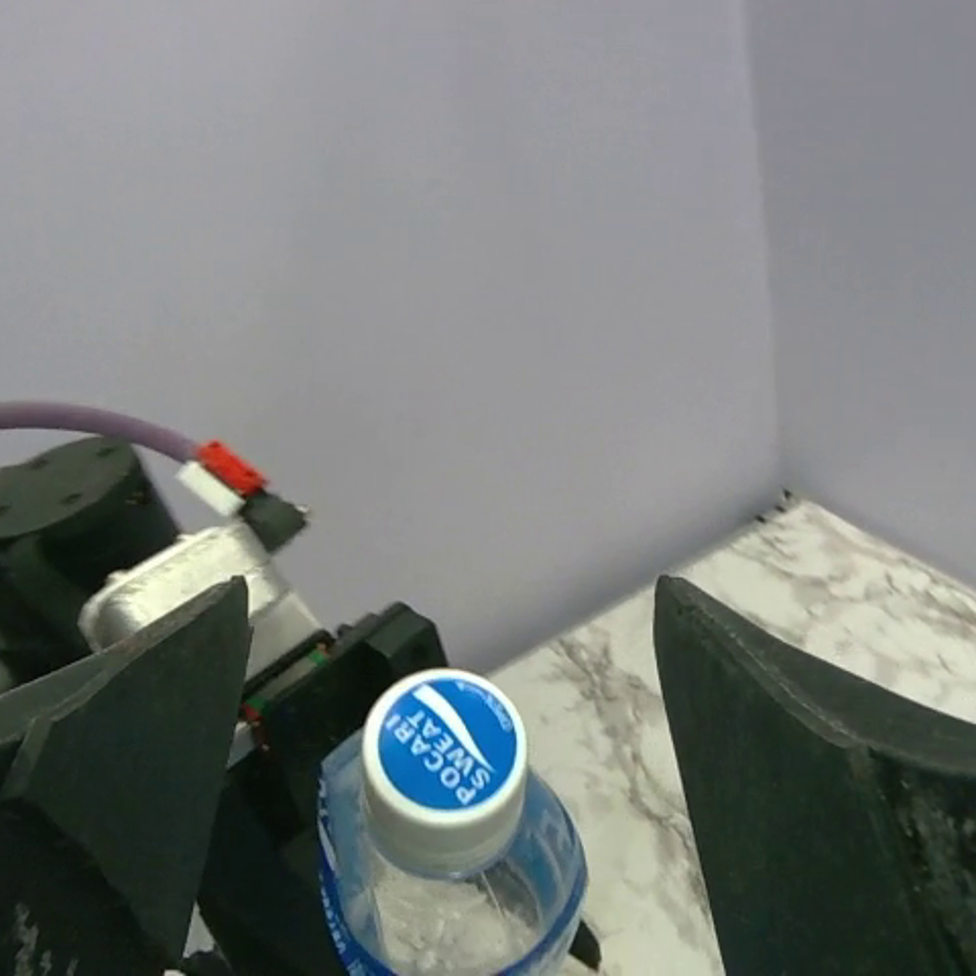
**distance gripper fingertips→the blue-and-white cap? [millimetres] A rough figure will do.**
27

